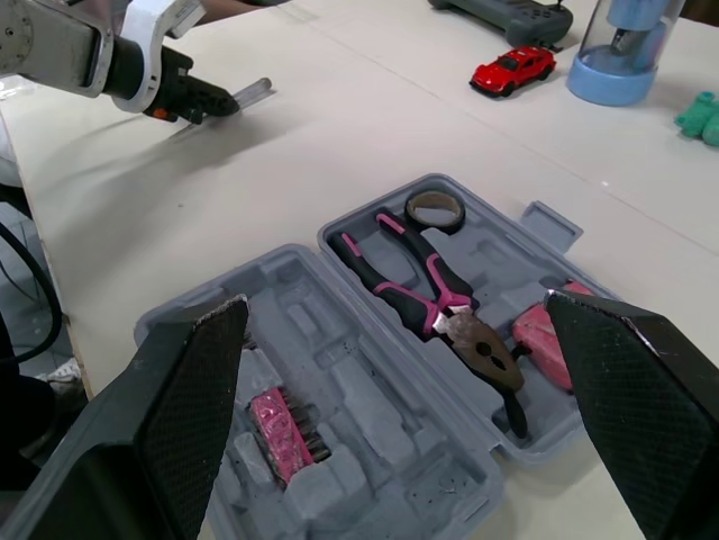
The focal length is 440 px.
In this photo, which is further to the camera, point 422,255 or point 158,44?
point 158,44

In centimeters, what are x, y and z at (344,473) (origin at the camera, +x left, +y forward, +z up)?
(0.7, 20.9, -9.5)

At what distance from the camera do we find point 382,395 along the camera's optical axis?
23.9 cm

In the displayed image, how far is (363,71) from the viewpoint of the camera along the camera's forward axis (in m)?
0.52

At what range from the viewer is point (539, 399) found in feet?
0.76

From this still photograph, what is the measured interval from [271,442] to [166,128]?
1.210 ft

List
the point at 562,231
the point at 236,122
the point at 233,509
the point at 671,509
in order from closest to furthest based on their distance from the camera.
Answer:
the point at 671,509, the point at 233,509, the point at 562,231, the point at 236,122

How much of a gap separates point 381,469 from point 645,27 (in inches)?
18.07

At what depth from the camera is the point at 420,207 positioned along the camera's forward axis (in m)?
0.34

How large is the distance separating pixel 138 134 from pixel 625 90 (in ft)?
1.63

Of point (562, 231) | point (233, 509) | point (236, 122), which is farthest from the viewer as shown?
point (236, 122)

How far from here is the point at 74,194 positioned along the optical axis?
0.39 m

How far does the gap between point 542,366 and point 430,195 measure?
15.6cm

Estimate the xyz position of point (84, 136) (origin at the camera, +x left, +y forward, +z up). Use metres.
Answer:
(0.286, 0.454, 0.141)

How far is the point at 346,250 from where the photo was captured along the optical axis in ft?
0.99

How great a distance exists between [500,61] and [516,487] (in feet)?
1.42

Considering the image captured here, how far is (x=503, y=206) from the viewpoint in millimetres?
351

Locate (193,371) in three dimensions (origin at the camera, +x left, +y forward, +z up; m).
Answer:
(0.026, 0.070, -0.016)

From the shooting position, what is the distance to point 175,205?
374 mm

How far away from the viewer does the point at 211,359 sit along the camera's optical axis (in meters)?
0.08

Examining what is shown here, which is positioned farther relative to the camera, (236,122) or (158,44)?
(236,122)

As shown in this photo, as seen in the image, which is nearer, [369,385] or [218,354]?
[218,354]

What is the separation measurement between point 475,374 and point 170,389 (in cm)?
20.6
